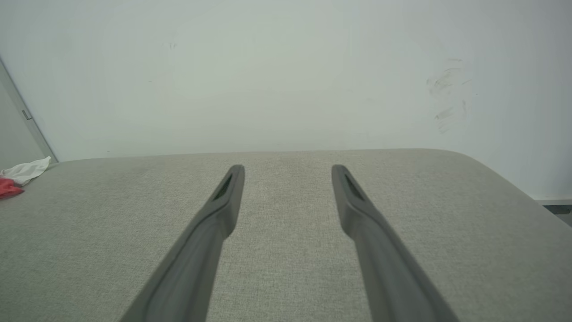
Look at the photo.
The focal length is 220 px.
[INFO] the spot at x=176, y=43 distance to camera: 60.1 cm
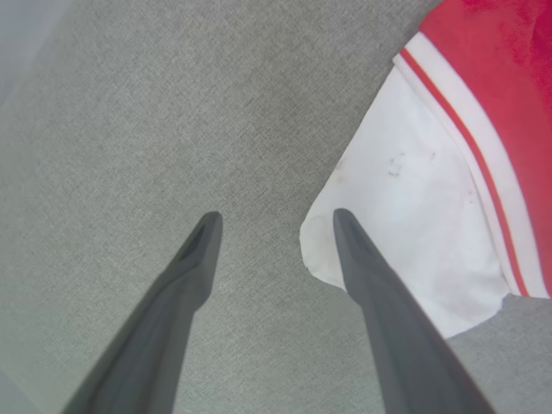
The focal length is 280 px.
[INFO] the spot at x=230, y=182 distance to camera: 18.0 cm
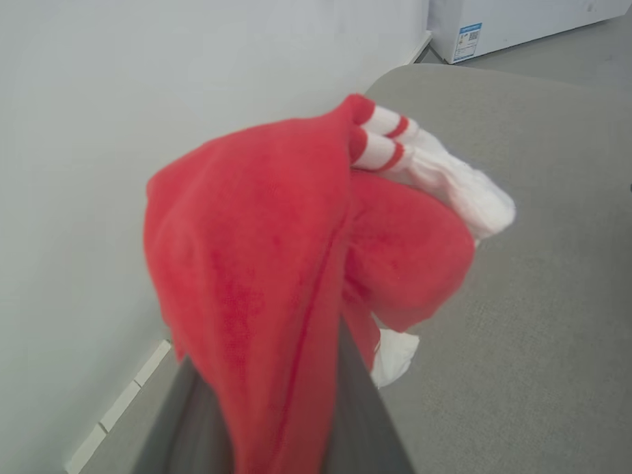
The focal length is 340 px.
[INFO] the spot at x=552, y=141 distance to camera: 51.5 cm
